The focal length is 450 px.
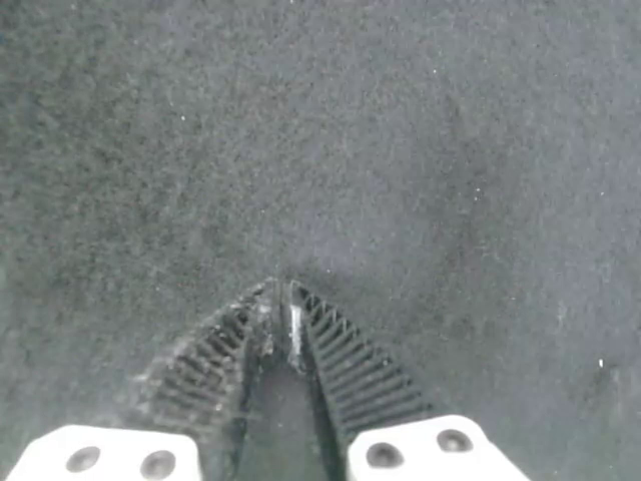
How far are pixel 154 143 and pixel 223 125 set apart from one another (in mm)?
18

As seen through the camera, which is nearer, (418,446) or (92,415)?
(418,446)

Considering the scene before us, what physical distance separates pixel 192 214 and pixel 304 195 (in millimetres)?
30

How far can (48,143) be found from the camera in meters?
0.106

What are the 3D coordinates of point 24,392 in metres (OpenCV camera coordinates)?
(-0.066, 0.036, 0.104)

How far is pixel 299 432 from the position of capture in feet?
0.388

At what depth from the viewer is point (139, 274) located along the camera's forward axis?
0.366ft

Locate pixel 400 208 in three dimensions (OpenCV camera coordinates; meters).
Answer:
(0.025, -0.007, 0.132)

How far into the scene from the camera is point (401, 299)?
0.132 m

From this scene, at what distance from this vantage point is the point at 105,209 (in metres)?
0.109

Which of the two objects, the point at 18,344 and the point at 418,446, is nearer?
the point at 418,446

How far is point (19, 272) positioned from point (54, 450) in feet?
0.165

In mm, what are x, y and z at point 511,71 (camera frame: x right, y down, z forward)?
(62, -51, 143)

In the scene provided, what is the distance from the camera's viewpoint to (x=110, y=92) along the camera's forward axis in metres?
0.110

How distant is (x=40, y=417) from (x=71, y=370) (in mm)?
12

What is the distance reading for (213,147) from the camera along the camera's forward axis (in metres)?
0.117

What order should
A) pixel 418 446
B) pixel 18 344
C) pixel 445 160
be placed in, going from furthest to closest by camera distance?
pixel 445 160, pixel 18 344, pixel 418 446

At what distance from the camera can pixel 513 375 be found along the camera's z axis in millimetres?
141

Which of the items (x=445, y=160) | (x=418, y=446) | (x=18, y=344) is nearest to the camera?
(x=418, y=446)

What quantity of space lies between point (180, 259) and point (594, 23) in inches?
6.06

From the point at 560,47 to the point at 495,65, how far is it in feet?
0.087

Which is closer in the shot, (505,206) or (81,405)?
(81,405)

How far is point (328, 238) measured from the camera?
0.411 feet
